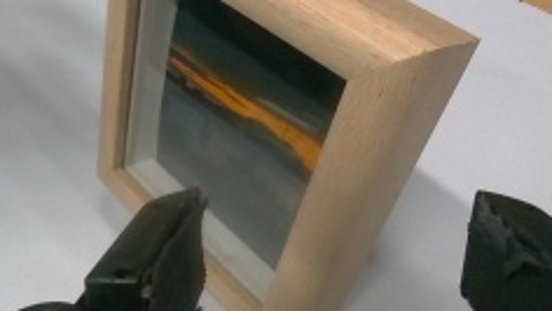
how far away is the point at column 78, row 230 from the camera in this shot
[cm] 22.4 cm
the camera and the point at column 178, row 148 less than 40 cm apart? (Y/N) Y
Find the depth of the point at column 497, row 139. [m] 0.256 m
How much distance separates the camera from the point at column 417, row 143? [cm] 13.8 cm
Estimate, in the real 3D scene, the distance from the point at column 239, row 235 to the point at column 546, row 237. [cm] 12.4 cm
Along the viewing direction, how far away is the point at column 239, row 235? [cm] 18.9 cm
